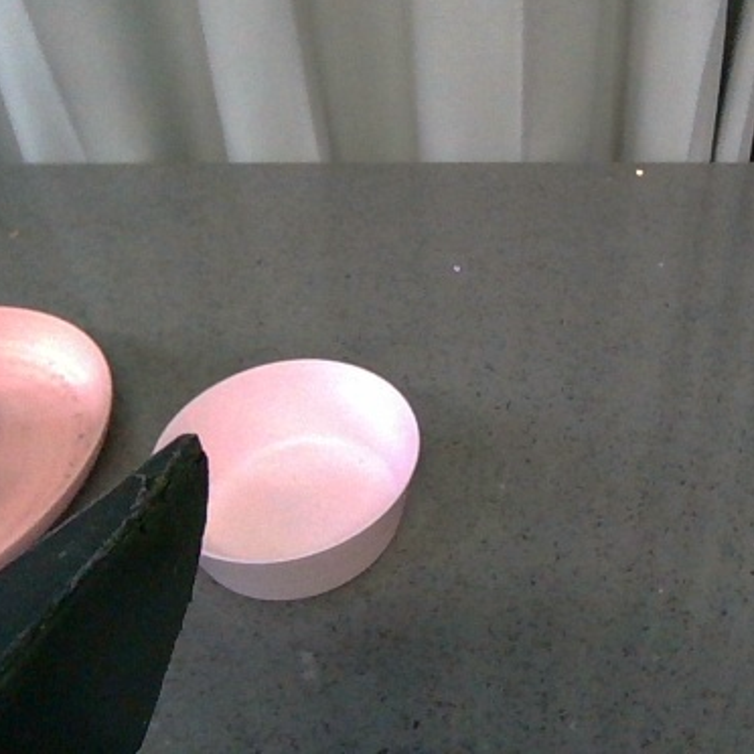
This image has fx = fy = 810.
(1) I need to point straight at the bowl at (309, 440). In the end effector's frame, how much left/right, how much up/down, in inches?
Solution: Go 3.7 inches left and 8.4 inches down.
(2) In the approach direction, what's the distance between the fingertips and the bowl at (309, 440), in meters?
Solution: Something like 0.244 meters.
